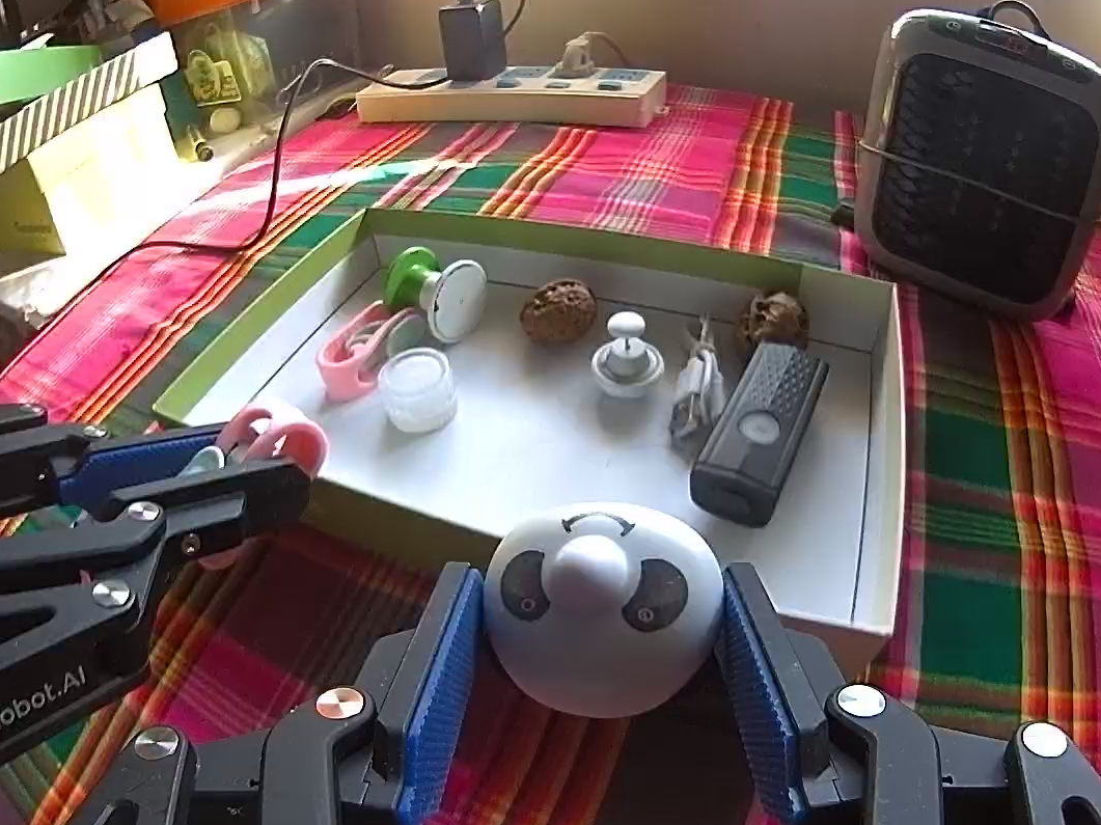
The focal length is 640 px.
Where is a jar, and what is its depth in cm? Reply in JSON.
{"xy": [418, 392], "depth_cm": 21.7}
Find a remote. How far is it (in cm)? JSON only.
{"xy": [759, 434], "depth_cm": 18.9}
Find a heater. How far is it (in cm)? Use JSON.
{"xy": [992, 169], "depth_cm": 22.0}
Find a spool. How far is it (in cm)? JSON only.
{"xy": [432, 283], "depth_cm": 24.6}
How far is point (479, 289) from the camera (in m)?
0.259
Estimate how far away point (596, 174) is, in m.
0.370
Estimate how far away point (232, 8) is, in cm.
44.6
